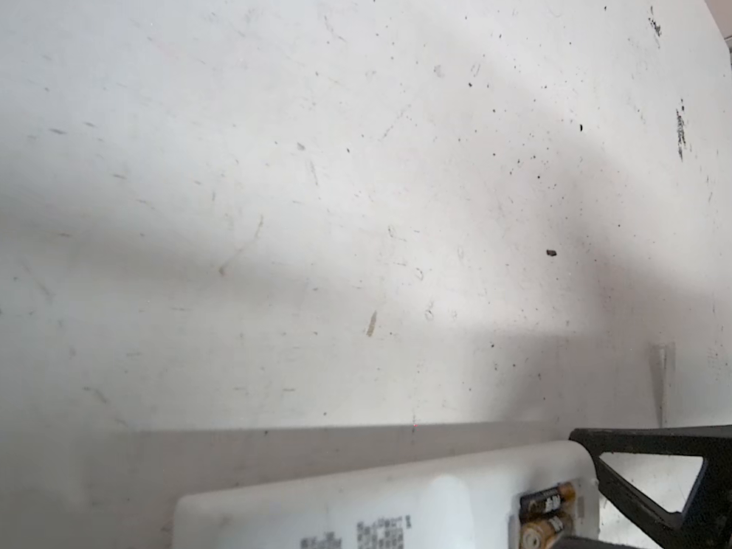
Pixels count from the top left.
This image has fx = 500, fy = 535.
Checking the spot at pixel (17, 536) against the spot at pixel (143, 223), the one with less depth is the spot at pixel (17, 536).
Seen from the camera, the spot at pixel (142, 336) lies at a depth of 0.117 meters.
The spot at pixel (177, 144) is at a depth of 0.128 meters.
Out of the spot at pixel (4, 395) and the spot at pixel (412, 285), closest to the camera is the spot at pixel (4, 395).
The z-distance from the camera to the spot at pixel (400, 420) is 0.162 meters.
